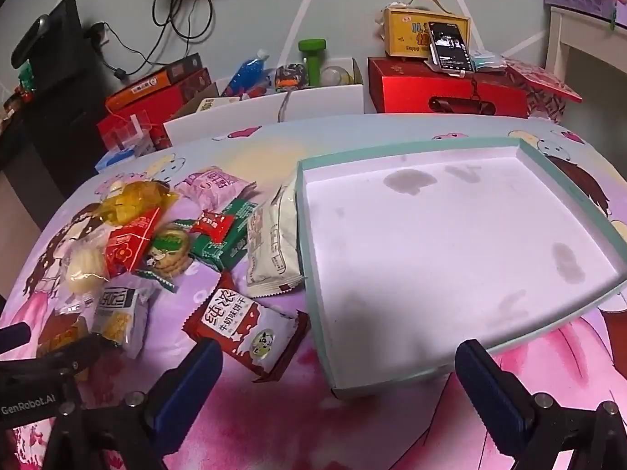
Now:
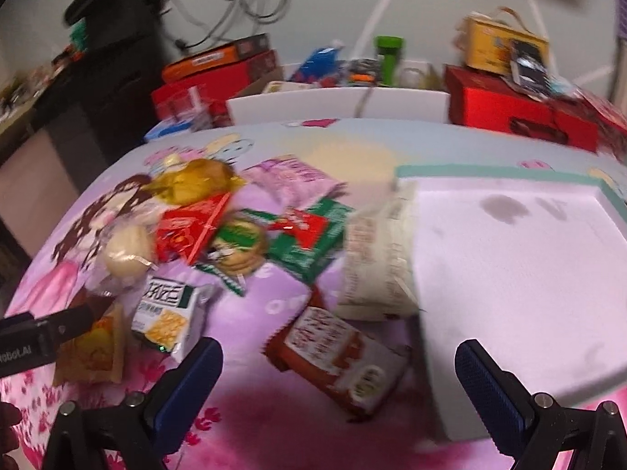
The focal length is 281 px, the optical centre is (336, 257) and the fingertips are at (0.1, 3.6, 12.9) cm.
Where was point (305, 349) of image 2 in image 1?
[215, 323]
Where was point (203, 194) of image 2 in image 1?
[139, 212]
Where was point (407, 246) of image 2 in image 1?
[287, 225]
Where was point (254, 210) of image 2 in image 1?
[183, 220]
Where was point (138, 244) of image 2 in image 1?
[92, 264]
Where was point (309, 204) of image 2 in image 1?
[224, 206]
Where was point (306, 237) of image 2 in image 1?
[217, 233]
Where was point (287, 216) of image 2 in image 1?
[201, 218]
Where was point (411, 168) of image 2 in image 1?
[312, 159]
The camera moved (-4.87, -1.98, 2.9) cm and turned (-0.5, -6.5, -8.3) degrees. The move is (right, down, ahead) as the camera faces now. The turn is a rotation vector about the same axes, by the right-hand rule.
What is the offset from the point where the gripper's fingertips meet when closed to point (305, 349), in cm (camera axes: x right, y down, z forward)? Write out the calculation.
In image 1: (215, 323)
Lens distortion: too large to triangulate
Depth: about 15.1 cm
Right of the camera: about -1.8 cm
Down from the camera: about 5.2 cm
Offset = (right, down, depth) - fingertips = (-1.8, 5.2, 15.1) - (0.1, 3.6, 12.9) = (-1.9, 1.6, 2.2) cm
Between the fingers? no
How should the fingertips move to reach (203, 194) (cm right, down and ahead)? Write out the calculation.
In image 1: (139, 212)
Lens distortion: too large to triangulate
Depth: about 23.6 cm
Right of the camera: about -12.4 cm
Down from the camera: about -5.9 cm
Offset = (right, down, depth) - fingertips = (-12.4, -5.9, 23.6) - (0.1, 3.6, 12.9) = (-12.5, -9.5, 10.7) cm
Between the fingers? no
